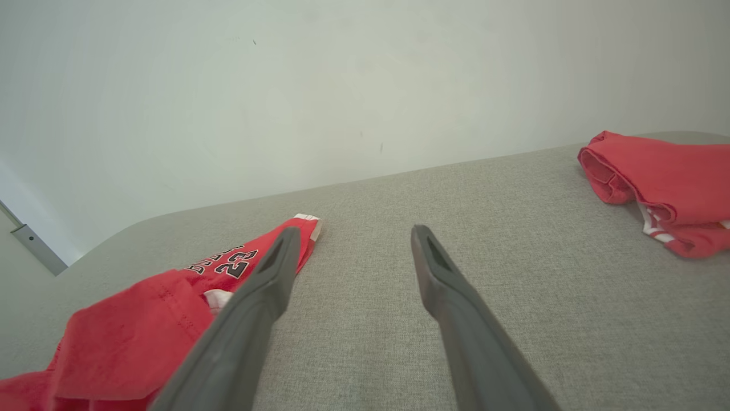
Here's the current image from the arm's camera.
[INFO] measured distance the surface at (309, 91) to the surface at (606, 257): 535 millimetres
[INFO] measured distance the surface at (222, 236) to the surface at (533, 192): 388 millimetres
[INFO] measured distance the surface at (227, 257) to the surface at (592, 387): 296 millimetres
[INFO] nearer item, the surface at (592, 387) vs the surface at (309, 91): The surface at (592, 387)
[INFO] closest to lens, the surface at (606, 257) or the surface at (222, 236): The surface at (606, 257)
